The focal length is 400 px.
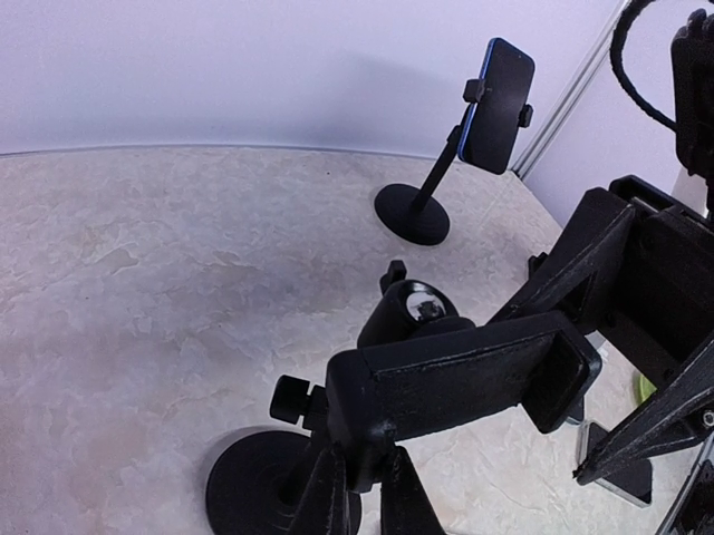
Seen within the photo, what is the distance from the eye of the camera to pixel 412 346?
9.0 centimetres

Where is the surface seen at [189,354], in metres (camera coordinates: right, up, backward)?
(-0.141, -0.072, -0.303)

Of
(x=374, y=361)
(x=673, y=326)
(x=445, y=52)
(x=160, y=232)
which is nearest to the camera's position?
(x=374, y=361)

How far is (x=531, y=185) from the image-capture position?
877 mm

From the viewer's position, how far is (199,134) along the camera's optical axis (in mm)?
501

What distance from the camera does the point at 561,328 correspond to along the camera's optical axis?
10.1cm

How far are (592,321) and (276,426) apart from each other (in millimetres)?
244

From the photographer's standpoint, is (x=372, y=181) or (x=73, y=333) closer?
(x=73, y=333)

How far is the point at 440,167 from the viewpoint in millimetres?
485

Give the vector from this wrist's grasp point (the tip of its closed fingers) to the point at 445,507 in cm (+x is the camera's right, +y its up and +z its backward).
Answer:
(7.3, -15.4, -19.4)

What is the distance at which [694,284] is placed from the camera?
0.102 m

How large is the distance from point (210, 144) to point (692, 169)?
556 mm

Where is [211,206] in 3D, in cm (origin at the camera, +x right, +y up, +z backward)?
(-16.7, 7.0, -42.3)

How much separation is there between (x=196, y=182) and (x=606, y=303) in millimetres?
440

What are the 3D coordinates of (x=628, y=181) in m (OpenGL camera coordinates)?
(0.112, 0.036, -0.134)

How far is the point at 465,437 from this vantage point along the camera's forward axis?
344 millimetres

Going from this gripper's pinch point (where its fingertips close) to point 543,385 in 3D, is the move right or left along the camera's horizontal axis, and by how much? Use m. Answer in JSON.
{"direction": "right", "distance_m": 0.054}

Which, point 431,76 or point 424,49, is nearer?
point 424,49

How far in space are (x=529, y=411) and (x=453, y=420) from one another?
0.090 feet

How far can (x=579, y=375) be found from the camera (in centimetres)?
9.4

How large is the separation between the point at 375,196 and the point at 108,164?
1.189 ft

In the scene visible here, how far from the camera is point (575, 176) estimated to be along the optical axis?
30.48 inches

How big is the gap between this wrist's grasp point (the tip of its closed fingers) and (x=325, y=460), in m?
0.015

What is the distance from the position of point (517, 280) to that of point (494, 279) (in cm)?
4.7

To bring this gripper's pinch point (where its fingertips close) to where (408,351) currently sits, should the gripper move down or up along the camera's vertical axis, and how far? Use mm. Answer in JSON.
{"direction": "up", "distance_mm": 32}

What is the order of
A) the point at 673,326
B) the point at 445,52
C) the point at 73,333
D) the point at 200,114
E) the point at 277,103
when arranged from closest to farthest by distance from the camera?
the point at 673,326
the point at 73,333
the point at 200,114
the point at 277,103
the point at 445,52

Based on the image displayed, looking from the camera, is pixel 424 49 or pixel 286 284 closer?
pixel 286 284
